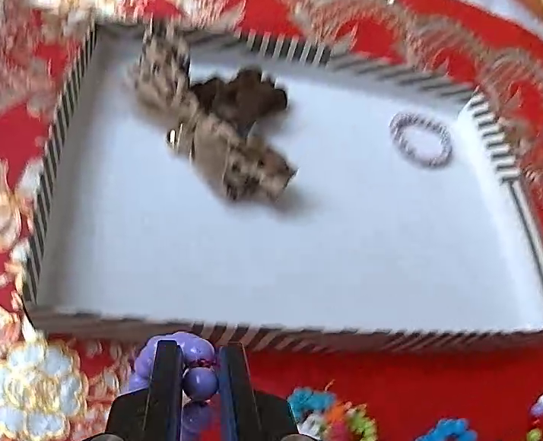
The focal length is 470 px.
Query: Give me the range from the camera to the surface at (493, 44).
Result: About 0.476 meters
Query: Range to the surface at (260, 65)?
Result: About 0.355 meters
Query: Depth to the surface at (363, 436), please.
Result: About 0.220 meters
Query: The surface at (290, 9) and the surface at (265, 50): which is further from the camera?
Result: The surface at (290, 9)
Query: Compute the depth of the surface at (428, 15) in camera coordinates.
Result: About 0.449 meters
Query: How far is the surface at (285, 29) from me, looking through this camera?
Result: About 0.398 meters
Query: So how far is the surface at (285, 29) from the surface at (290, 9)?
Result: About 0.025 meters
